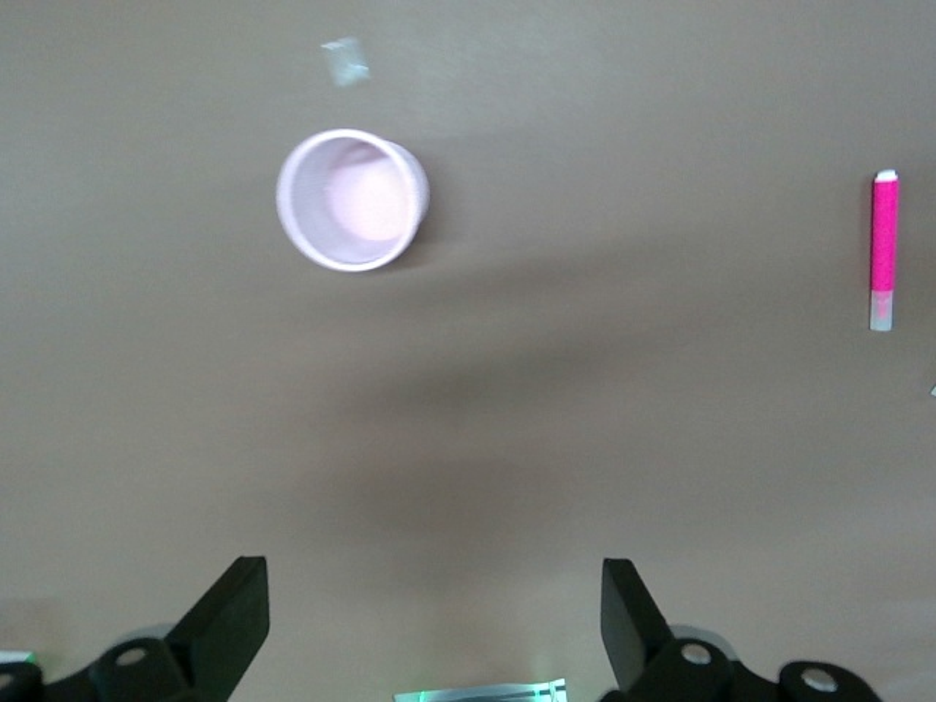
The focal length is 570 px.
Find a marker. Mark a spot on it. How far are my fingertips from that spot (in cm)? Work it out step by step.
Where the fingertips would meet: pixel (437, 571), depth ~ 16.4 cm
Marker: pixel (885, 182), depth ~ 43.4 cm
Ahead = object depth - fingertip depth = 43.4 - 16.4 = 27.0 cm
Right of the fingertips ~ 32.9 cm
Down from the fingertips ~ -19.8 cm
Total distance = sqrt(ahead**2 + right**2 + down**2) = sqrt(27.0**2 + 32.9**2 + (-19.8)**2) = 46.9 cm
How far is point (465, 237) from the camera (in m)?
0.458
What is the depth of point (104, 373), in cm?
50.2
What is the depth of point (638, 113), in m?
0.424
